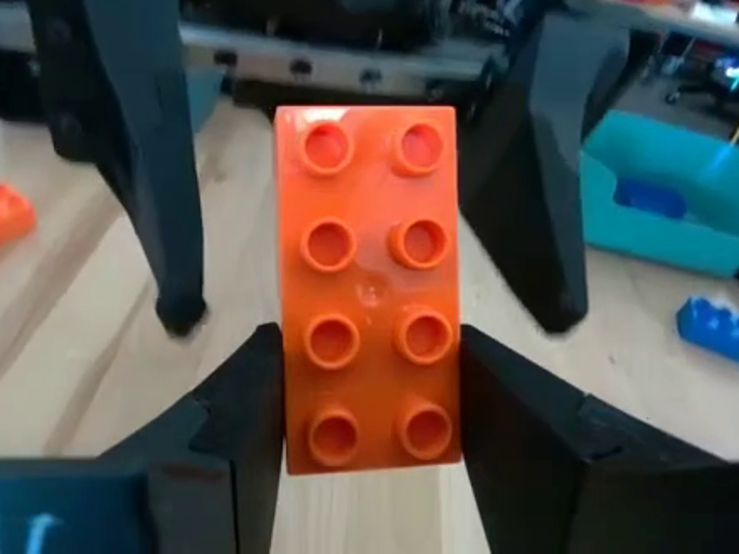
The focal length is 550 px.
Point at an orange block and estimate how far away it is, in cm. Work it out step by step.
Position in the image: (367, 199)
Endpoints: (364, 106), (375, 466)
Apparent size = √((375 - 364)² + (466 - 106)²) = 360 px
Real size ≈ 6.3 cm
Distance = focal length × real size / apparent size = 550 × 6.3 / 360 = 9.6 cm
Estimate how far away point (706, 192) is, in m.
0.529
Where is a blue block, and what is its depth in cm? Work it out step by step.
Position in the image: (719, 329)
Endpoints: (722, 354), (738, 315)
Apparent size = √((738 - 722)² + (354 - 315)²) = 42 px
Real size ≈ 3.2 cm
Distance = focal length × real size / apparent size = 550 × 3.2 / 42 = 41.9 cm
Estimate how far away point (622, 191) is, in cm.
53.3
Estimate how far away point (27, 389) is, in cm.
27.0
